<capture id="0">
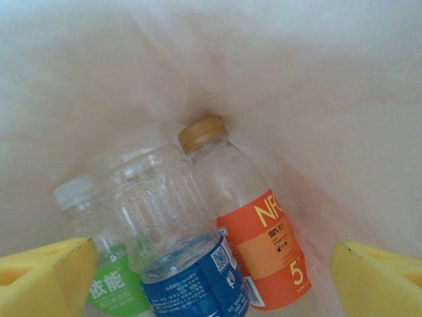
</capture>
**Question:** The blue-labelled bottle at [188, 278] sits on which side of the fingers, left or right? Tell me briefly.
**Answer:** The answer is left.

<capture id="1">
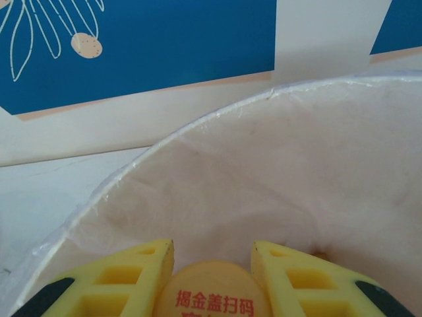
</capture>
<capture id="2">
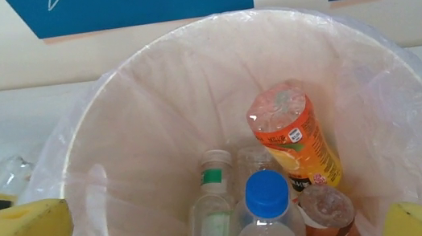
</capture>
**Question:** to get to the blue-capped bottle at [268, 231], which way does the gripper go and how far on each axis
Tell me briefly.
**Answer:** Go 3.1 cm to the right, 11.6 cm down and 9.5 cm forward.

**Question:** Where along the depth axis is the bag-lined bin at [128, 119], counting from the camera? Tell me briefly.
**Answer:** That's 30.8 cm.

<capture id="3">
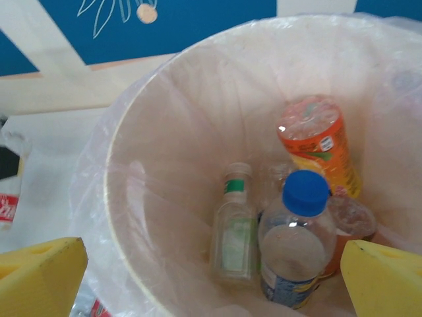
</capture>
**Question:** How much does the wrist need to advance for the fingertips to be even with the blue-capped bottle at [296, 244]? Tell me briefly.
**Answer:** 7.8 cm ahead.

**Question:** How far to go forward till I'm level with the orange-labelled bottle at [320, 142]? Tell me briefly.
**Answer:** Estimated 15.1 cm.

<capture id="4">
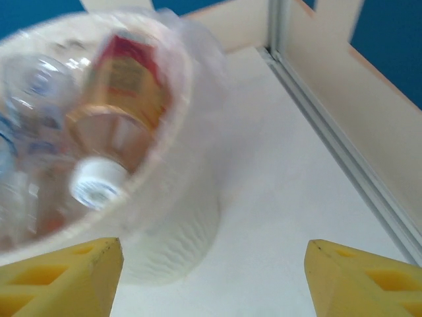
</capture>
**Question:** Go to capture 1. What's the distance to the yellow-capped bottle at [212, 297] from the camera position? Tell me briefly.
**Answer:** The depth is 6.2 cm.

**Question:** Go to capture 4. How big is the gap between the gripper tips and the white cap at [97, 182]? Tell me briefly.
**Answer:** The white cap at [97, 182] is 9.0 cm away.

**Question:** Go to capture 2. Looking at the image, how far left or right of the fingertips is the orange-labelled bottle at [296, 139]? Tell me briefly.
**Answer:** 6.5 cm to the right or so.

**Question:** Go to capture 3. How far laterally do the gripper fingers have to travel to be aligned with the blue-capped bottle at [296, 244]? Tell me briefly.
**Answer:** Probably 6.4 cm to the right.

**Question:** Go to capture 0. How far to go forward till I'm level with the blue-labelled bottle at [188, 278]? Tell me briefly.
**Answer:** 4.1 cm in the pointing direction.

